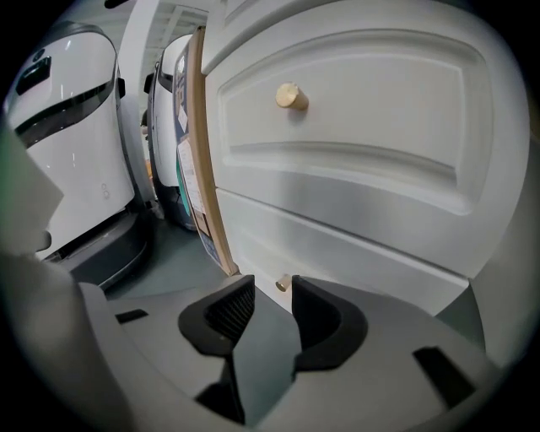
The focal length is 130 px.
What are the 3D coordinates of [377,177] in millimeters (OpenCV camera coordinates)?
(73, -27, 73)

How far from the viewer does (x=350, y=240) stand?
10.5 centimetres

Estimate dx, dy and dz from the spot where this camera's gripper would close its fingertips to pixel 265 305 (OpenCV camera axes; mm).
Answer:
(-15, 191, 200)

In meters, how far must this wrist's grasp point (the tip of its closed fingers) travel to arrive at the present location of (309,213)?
0.073

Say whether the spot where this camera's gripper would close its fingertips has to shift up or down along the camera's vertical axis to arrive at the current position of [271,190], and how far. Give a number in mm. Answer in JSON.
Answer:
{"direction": "up", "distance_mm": 83}

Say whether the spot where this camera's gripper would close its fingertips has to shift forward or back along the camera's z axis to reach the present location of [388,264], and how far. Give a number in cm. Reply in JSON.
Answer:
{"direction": "back", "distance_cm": 2.1}

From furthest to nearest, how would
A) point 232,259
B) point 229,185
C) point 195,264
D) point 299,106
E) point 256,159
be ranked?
point 195,264, point 232,259, point 229,185, point 256,159, point 299,106

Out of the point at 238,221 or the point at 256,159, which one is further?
the point at 238,221

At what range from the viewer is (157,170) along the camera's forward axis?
0.519 m

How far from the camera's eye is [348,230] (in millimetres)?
104

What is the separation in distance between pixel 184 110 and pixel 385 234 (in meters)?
0.379

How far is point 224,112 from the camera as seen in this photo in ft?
0.489

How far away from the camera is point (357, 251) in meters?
0.104

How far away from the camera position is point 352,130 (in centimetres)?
7.2

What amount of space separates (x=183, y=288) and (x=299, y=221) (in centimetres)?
45.7

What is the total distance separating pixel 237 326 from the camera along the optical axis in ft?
0.223

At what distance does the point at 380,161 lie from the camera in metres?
0.068

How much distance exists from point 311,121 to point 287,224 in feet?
0.357

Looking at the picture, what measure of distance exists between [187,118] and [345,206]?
31.2 cm

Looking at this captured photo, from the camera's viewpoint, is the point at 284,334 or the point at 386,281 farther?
the point at 284,334

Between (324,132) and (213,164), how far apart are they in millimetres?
207

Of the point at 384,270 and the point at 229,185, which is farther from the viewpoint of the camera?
the point at 229,185

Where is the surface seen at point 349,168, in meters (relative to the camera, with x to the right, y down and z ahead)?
(0.057, -0.036, 0.085)

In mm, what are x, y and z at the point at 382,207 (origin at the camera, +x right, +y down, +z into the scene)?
(80, -6, 78)

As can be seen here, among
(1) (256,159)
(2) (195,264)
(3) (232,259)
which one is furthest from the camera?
(2) (195,264)

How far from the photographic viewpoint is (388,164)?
65mm

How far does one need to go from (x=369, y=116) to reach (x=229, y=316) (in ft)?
0.514
